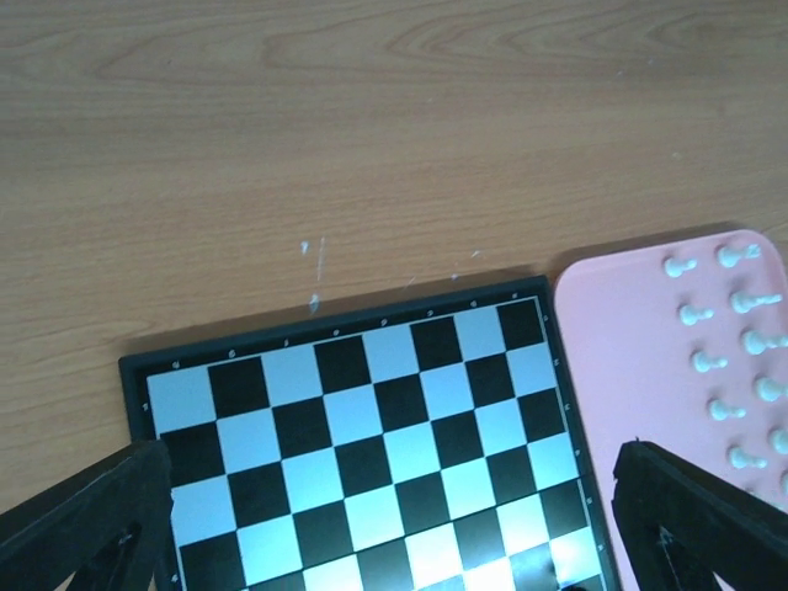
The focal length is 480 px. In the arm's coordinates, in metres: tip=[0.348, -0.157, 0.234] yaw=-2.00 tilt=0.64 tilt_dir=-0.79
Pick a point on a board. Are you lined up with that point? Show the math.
Board: at (392, 448)
Spot straight below the gripper: (307, 408)
Gap right in the picture ~ 0.052 m
Gap up in the picture ~ -0.026 m
Picture right, in the arm's axes = (cos(yaw), sin(yaw)) = (cos(-2.00), sin(-2.00)) = (-0.416, -0.909)
Picture up, in the arm's axes = (-sin(yaw), cos(yaw)) = (0.909, -0.416)
Move = gap right * picture right + gap up * picture up = 0.052 * (-0.416, -0.909) + (-0.026) * (0.909, -0.416) = (-0.045, -0.036) m
New position = tip + move = (0.348, -0.157) + (-0.045, -0.036) = (0.303, -0.193) m
Length of the move = sqrt((-0.045)**2 + (-0.036)**2) = 0.058 m
Lined up (within 0.02 m)? 0.058 >= 0.02, so no
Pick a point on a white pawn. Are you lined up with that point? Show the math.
White pawn: at (729, 257)
Spot straight below the gripper: (307, 408)
Gap right in the picture ~ 0.344 m
Gap up in the picture ~ 0.115 m
Picture right, in the arm's axes = (cos(yaw), sin(yaw)) = (cos(-2.00), sin(-2.00)) = (-0.416, -0.909)
Picture up, in the arm's axes = (-sin(yaw), cos(yaw)) = (0.909, -0.416)
Move = gap right * picture right + gap up * picture up = 0.344 * (-0.416, -0.909) + 0.115 * (0.909, -0.416) = (-0.039, -0.361) m
New position = tip + move = (0.348, -0.157) + (-0.039, -0.361) = (0.309, -0.518) m
Length of the move = sqrt((-0.039)**2 + (-0.361)**2) = 0.363 m
Lined up (within 0.02 m)? 0.363 >= 0.02, so no
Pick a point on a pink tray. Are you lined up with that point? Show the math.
Pink tray: at (638, 387)
Spot straight below the gripper: (307, 408)
Gap right in the picture ~ 0.249 m
Gap up in the picture ~ 0.009 m
Picture right, in the arm's axes = (cos(yaw), sin(yaw)) = (cos(-2.00), sin(-2.00)) = (-0.416, -0.909)
Picture up, in the arm's axes = (-sin(yaw), cos(yaw)) = (0.909, -0.416)
Move = gap right * picture right + gap up * picture up = 0.249 * (-0.416, -0.909) + 0.009 * (0.909, -0.416) = (-0.095, -0.230) m
New position = tip + move = (0.348, -0.157) + (-0.095, -0.230) = (0.253, -0.387) m
Length of the move = sqrt((-0.095)**2 + (-0.230)**2) = 0.249 m
Lined up (within 0.02 m)? 0.249 >= 0.02, so no
